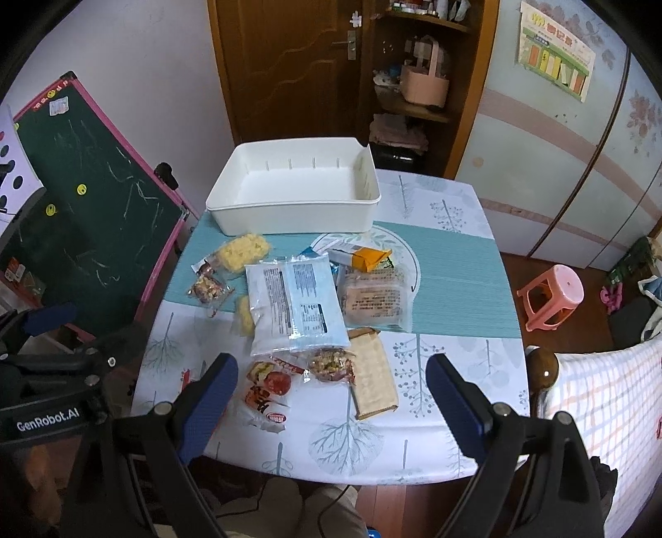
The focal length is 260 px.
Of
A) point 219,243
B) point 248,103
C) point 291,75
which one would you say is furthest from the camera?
point 248,103

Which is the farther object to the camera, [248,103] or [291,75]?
[248,103]

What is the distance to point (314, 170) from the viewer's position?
0.58 metres

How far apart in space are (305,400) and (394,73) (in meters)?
1.47

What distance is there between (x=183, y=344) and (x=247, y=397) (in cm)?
16.0

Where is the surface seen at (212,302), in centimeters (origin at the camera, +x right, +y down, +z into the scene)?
(-19.3, 2.8, 37.6)

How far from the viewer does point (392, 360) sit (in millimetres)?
346

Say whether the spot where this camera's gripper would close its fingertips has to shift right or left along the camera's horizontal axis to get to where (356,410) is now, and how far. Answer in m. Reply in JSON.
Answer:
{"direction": "right", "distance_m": 0.032}

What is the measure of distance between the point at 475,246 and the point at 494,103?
0.68 m

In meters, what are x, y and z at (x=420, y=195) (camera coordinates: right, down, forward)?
(0.206, -0.209, 0.537)

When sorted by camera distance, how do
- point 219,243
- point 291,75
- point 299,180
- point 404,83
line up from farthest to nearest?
point 291,75
point 404,83
point 299,180
point 219,243

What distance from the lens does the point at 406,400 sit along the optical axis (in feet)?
1.03

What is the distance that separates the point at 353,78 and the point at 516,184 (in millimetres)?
1036

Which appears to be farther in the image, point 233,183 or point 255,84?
point 255,84

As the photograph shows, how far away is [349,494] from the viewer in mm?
649

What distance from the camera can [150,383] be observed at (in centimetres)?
31.6

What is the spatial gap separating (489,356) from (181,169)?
1.40 metres

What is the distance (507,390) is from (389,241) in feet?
1.11

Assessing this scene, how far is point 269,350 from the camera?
0.988 ft

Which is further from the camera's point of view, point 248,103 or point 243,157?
point 248,103

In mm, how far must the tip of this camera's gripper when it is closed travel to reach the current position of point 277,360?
201

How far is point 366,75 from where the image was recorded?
1.04 m

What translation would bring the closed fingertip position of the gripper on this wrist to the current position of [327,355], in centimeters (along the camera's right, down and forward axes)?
(-0.6, 5.6, 19.3)

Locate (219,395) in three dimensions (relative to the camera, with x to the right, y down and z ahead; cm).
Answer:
(-4.6, 4.6, 9.0)

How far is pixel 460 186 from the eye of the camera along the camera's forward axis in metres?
0.57

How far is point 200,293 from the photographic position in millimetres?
374

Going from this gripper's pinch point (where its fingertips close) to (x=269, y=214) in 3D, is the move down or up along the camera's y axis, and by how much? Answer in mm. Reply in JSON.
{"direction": "up", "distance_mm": 159}
